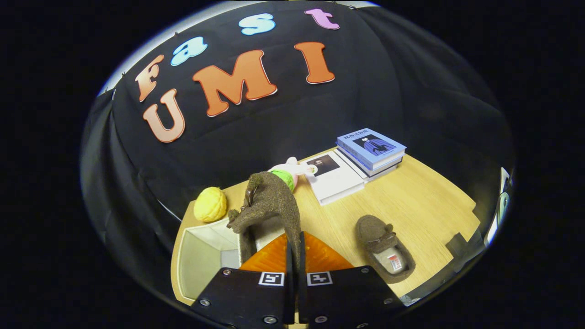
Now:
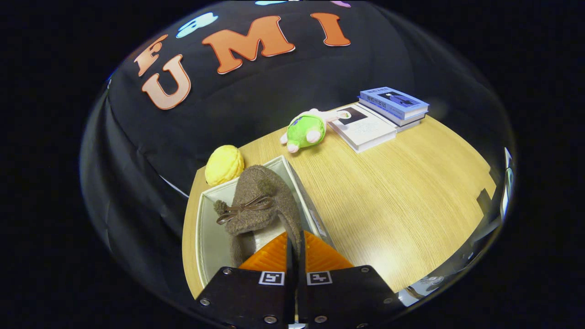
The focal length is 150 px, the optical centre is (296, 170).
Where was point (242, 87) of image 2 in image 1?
[230, 132]
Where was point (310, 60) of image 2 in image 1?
[292, 104]
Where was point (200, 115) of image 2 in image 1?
[194, 153]
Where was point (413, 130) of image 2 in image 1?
[386, 178]
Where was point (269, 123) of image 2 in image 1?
[254, 166]
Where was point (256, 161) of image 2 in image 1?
[237, 203]
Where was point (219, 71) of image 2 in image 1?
[208, 113]
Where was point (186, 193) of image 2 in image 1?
[180, 218]
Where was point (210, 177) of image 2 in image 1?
[197, 213]
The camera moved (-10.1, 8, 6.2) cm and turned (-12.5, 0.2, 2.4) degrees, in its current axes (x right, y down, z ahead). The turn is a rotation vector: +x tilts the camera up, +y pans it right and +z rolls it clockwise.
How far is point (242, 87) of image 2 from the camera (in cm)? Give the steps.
Same point in image 1: (230, 132)
Lens distortion: too large to triangulate
Depth by eye ~ 54.2 cm
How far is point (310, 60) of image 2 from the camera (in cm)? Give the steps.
Same point in image 1: (292, 104)
Lens distortion: too large to triangulate
Depth by eye ~ 50.4 cm
